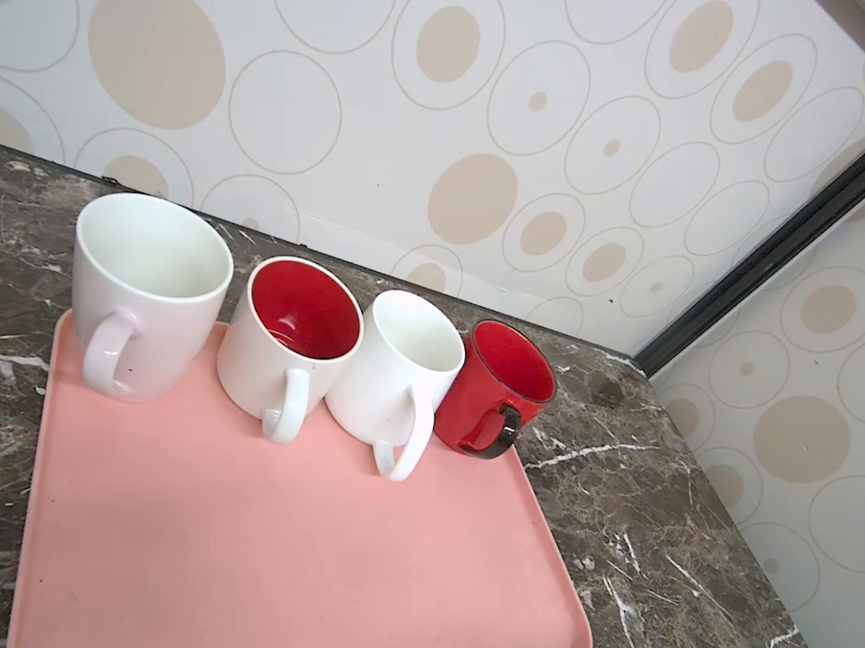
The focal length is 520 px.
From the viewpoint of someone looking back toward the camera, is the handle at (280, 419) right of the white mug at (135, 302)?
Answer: no
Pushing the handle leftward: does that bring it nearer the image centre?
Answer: no
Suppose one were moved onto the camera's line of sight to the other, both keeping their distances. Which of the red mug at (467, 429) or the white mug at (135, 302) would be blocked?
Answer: the red mug
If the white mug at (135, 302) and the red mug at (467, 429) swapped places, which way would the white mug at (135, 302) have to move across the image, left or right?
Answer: right
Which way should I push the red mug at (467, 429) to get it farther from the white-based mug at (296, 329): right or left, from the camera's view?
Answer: right
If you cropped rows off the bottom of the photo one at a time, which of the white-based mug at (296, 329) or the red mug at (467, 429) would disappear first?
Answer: the red mug
